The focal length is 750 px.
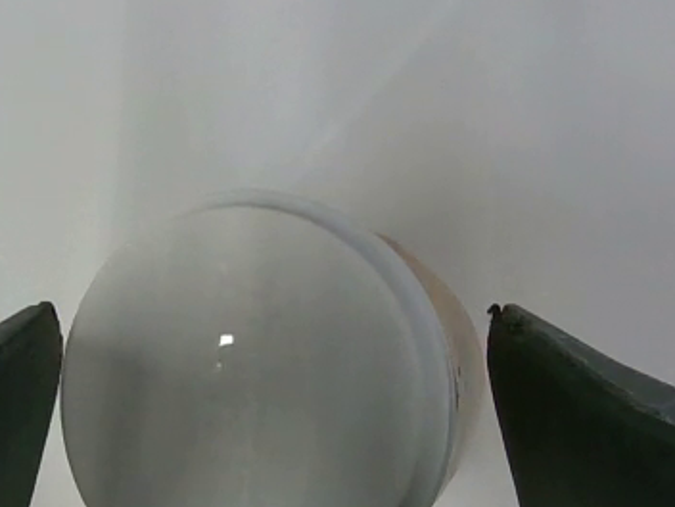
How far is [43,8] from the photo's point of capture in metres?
0.218

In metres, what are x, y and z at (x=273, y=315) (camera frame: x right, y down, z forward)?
(-0.010, 0.009, 0.114)

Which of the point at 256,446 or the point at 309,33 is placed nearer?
the point at 256,446

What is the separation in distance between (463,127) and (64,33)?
121mm

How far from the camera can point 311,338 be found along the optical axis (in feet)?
0.367

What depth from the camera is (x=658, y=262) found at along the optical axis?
16.5cm

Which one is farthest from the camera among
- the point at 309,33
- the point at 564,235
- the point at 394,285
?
the point at 309,33

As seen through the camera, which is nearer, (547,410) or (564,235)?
(547,410)

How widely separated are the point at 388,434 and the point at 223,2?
0.139m

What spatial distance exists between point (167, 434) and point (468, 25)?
12.1 centimetres

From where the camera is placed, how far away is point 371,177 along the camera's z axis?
7.33 inches

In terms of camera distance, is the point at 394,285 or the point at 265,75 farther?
the point at 265,75

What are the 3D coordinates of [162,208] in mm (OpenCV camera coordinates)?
(-48, -12, 202)

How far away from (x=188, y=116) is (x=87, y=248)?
0.155ft

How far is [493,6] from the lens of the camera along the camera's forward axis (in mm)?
181

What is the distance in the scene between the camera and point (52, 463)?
0.666 ft

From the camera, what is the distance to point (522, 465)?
133 millimetres

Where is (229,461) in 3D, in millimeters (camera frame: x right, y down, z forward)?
(-17, 32, 113)

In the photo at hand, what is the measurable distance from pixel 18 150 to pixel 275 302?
0.140 meters

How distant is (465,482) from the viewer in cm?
17.2

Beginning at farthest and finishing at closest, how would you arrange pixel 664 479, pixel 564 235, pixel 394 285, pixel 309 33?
1. pixel 309 33
2. pixel 564 235
3. pixel 394 285
4. pixel 664 479

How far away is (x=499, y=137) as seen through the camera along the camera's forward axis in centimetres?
17.8

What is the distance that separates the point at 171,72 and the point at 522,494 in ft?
0.460
